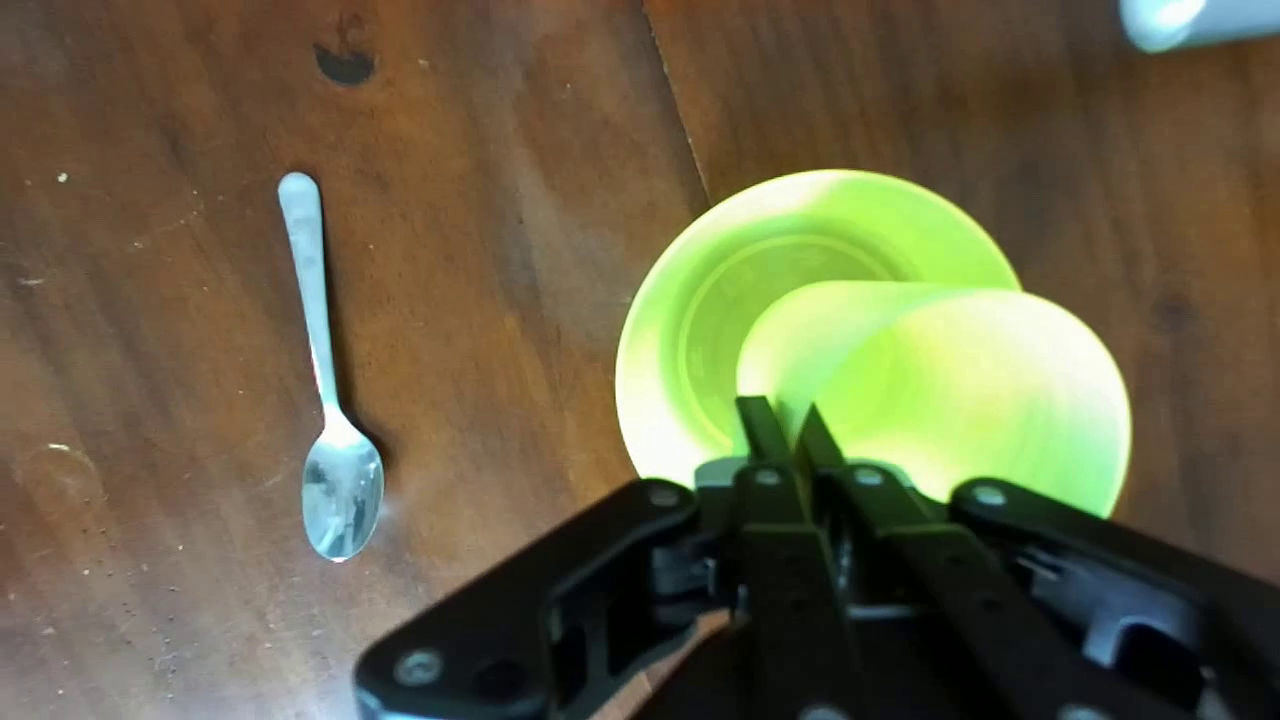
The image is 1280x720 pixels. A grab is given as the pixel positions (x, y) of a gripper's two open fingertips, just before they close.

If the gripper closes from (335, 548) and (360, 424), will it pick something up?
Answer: No

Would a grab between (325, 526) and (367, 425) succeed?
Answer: No

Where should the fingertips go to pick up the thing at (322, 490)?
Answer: [[280, 488], [415, 486]]

